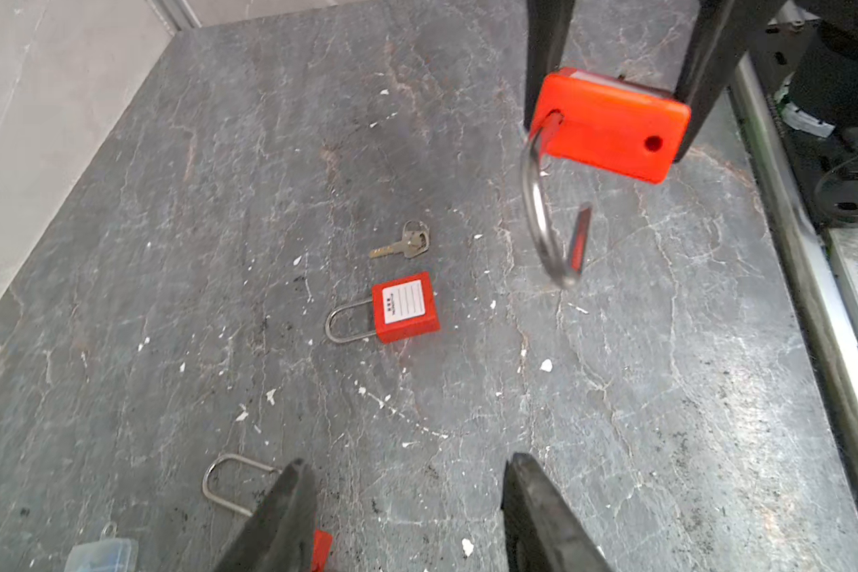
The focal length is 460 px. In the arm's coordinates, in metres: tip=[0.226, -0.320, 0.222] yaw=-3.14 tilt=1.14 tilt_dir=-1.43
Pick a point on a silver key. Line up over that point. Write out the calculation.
Silver key: pixel (416, 239)
Spot straight below the gripper: (512, 564)
Offset right in the picture ≈ -0.048 m
Offset up in the picture ≈ 0.213 m
Picture right, in the arm's axes = (cos(yaw), sin(yaw)) = (cos(-3.14), sin(-3.14)) = (-1.000, -0.002)
Picture up, in the arm's axes = (-sin(yaw), cos(yaw)) = (0.002, -1.000)
Move = offset right × picture right + offset up × picture up = -0.048 × (-1.000, -0.002) + 0.213 × (0.002, -1.000) = (0.048, -0.213) m
Goal = tip + move = (0.226, -0.320) + (0.048, -0.213) = (0.274, -0.533) m
Length of the move = √(0.048² + (-0.213)²) = 0.218 m
Lined up before moving (within 0.02 m)? 0.218 ≥ 0.02, so no
